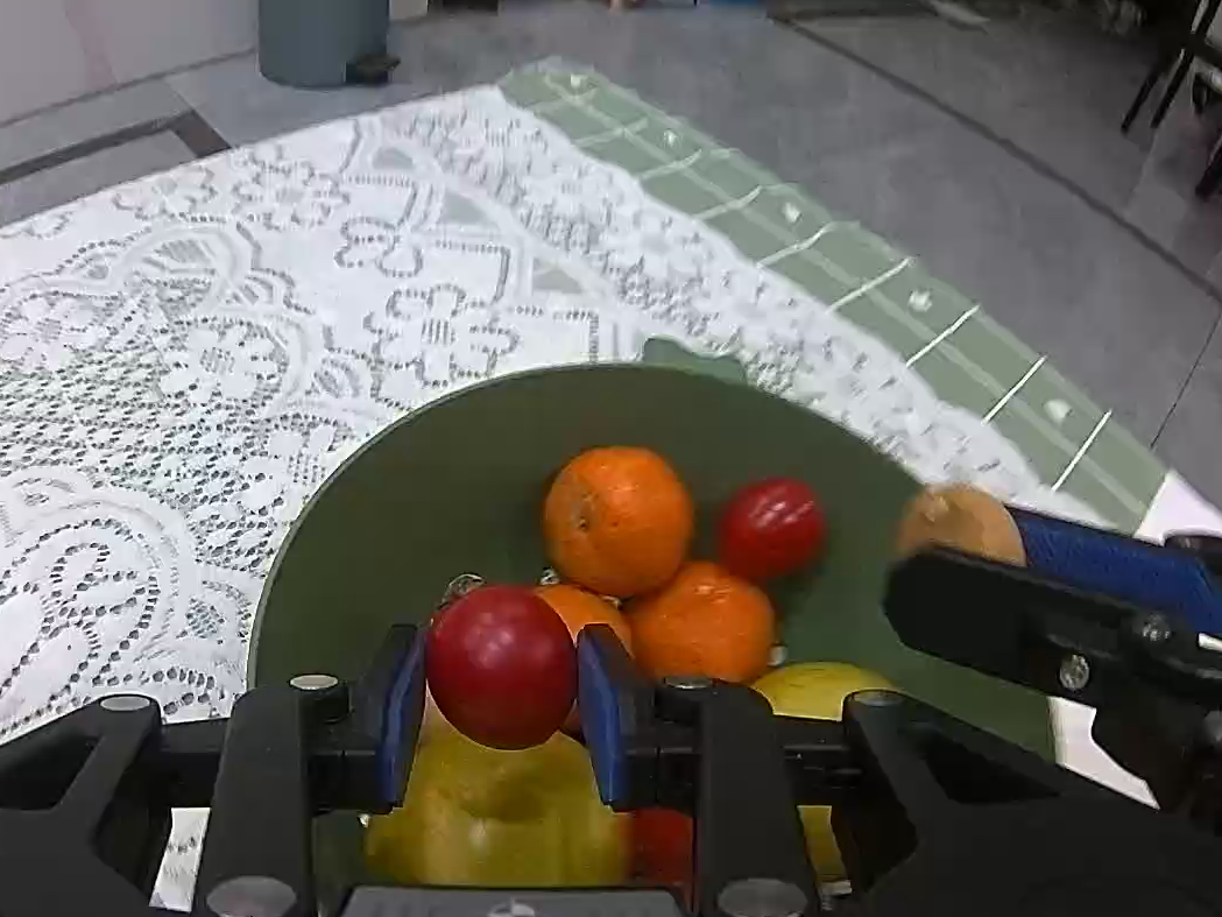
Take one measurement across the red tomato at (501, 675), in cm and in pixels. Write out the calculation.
True span ≈ 2.8 cm
Edges: (501, 586), (501, 748)
Span in pixels = 748 - 586 = 162 px
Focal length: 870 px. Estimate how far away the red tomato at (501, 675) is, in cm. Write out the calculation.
Distance = focal length × true span / span in pixels = 870 × 2.8 / 162 = 15.0 cm
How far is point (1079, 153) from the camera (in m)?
1.87
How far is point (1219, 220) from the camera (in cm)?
181.5
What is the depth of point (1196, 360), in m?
1.25
